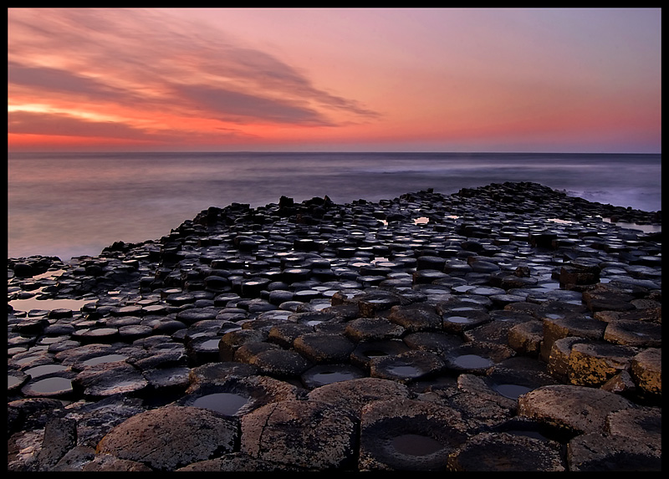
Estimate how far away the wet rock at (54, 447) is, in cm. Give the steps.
Endpoints: (62, 417), (48, 470)
Physical span ≈ 28.8 cm
Span in the image = √((62 - 48)² + (470 - 417)²) = 55 px
Focal length ≈ 490 px
Depth = focal length × physical span / span in the image = 490 × 28.8 / 55 = 256.6 cm
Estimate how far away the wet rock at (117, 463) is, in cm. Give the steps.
Endpoints: (82, 469), (152, 469)
Physical span ≈ 29.5 cm
Span in the image = 152 - 82 = 70 px
Depth = focal length × physical span / span in the image = 490 × 29.5 / 70 = 206.5 cm
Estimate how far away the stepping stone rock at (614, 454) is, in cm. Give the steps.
Endpoints: (566, 451), (661, 451)
Physical span ≈ 39.8 cm
Span in the image = 661 - 566 = 95 px
Depth = focal length × physical span / span in the image = 490 × 39.8 / 95 = 205.3 cm
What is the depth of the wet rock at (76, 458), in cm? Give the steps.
Endpoints: (51, 470), (95, 450)
Physical span ≈ 23.1 cm
Span in the image = √((95 - 51)² + (470 - 450)²) = 48 px
Depth = focal length × physical span / span in the image = 490 × 23.1 / 48 = 235.8 cm
